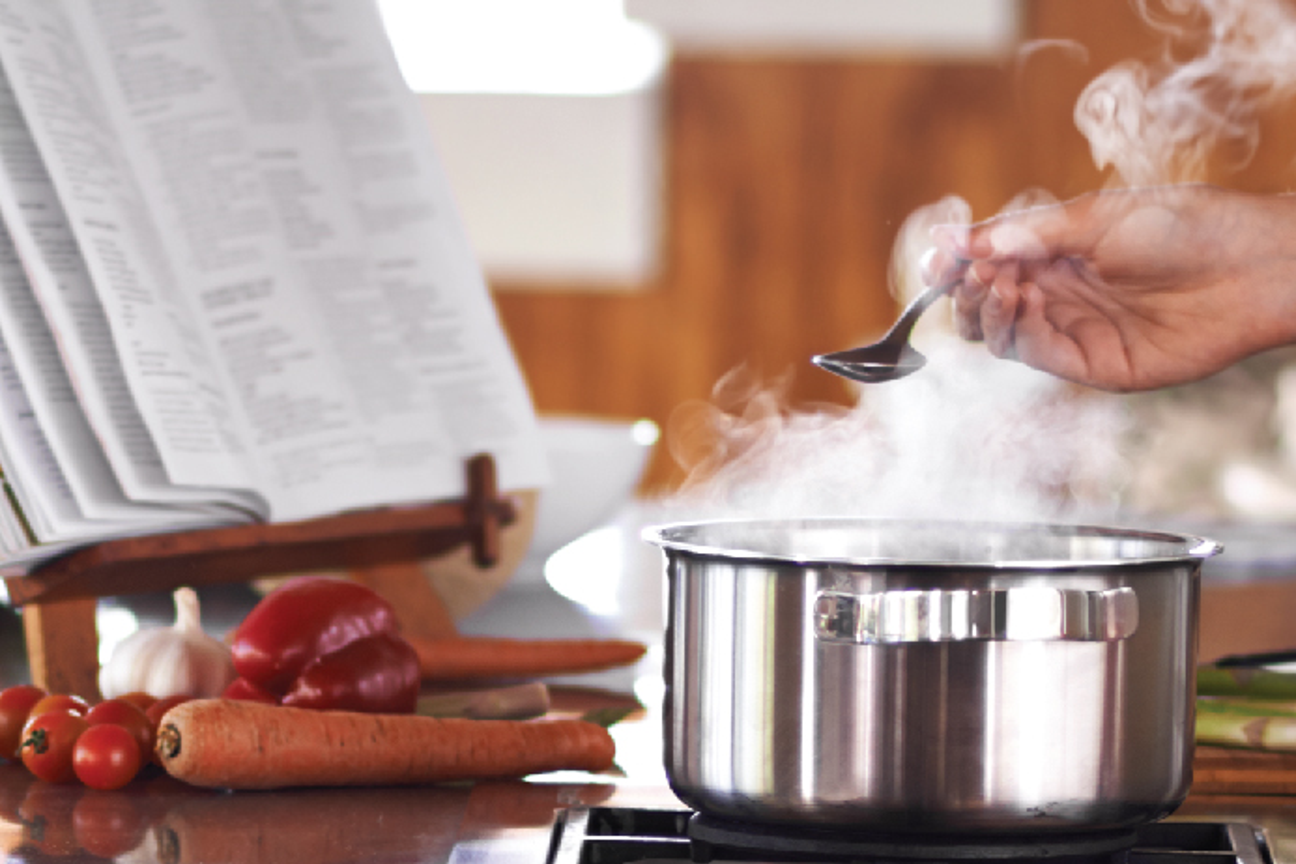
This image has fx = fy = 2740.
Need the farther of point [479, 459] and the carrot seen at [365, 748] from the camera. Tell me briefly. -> Point [479, 459], I'd say.
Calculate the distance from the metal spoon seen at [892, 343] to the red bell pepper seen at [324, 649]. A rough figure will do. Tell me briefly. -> That's roughly 1 ft.
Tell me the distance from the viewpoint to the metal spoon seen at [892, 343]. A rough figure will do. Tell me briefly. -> 4 ft.
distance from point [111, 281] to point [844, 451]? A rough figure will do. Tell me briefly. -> Close to 1 ft.
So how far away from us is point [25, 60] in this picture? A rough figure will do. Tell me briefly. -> Around 4 ft.
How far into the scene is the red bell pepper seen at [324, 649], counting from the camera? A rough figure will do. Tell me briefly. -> Looks like 4 ft.
